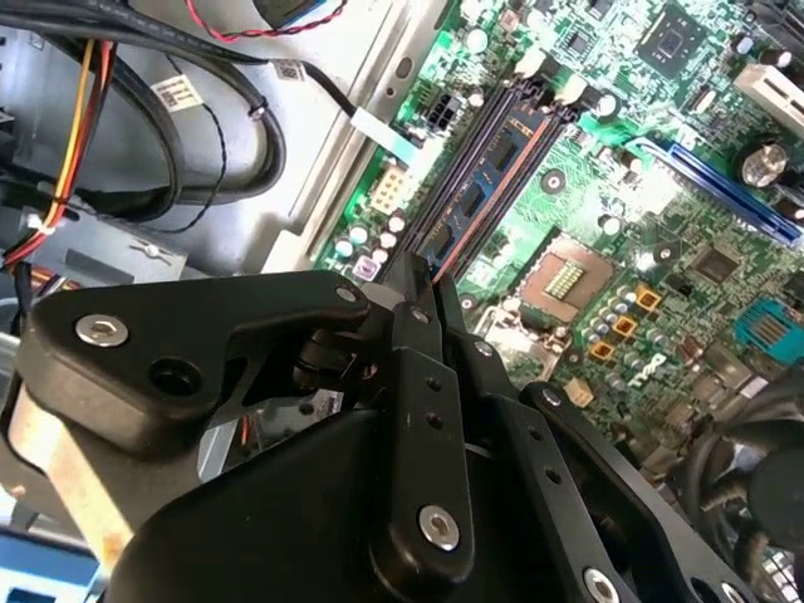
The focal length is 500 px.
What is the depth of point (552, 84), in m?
0.203
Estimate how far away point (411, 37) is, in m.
0.213
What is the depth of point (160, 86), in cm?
21.2
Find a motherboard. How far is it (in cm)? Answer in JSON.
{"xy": [601, 182], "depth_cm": 23.6}
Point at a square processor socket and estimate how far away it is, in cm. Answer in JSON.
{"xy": [568, 277], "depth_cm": 25.9}
